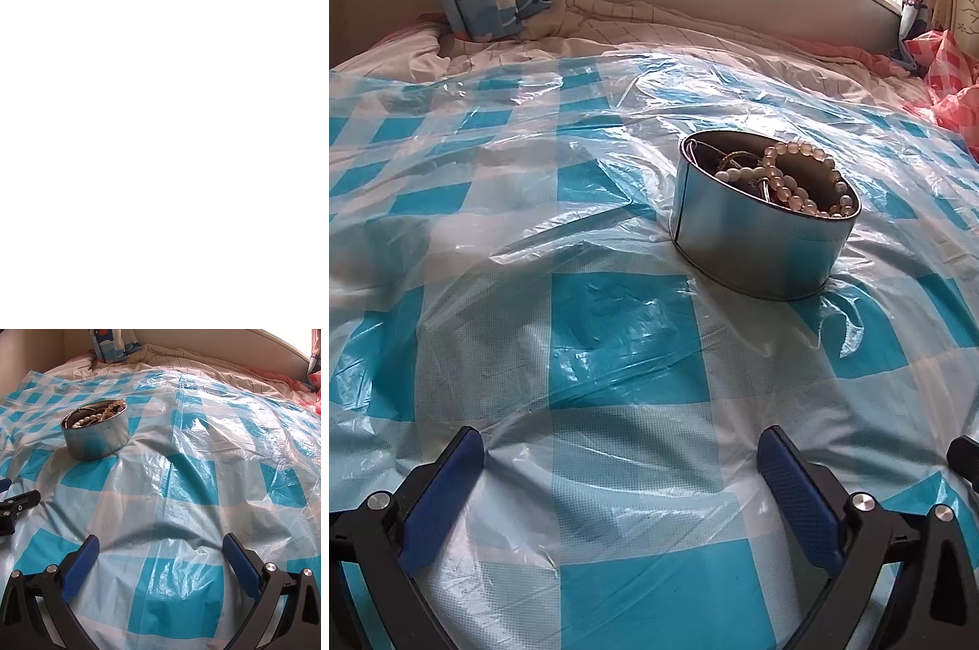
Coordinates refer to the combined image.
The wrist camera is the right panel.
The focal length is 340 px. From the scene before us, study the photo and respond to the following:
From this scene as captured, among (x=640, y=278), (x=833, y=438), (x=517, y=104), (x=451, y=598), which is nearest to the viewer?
(x=451, y=598)

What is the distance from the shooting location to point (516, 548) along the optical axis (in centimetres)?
7.1

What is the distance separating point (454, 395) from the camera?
0.101 m

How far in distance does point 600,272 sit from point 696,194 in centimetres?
5.6

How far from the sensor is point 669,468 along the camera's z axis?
0.313 feet

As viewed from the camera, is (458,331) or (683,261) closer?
(458,331)

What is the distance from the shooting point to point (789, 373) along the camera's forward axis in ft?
0.398

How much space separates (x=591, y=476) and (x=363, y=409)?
3.88 inches

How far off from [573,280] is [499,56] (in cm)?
65.7

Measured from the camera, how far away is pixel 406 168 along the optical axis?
18.9cm

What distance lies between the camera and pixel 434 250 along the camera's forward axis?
113 mm

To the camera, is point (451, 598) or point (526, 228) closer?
point (451, 598)

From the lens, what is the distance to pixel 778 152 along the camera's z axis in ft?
0.574

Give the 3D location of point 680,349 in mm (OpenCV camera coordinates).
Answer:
(10, 9, 121)

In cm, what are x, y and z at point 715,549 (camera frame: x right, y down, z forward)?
(1.9, 6.1, 7.8)

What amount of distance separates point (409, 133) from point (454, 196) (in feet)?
0.720

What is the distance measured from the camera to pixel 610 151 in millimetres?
210
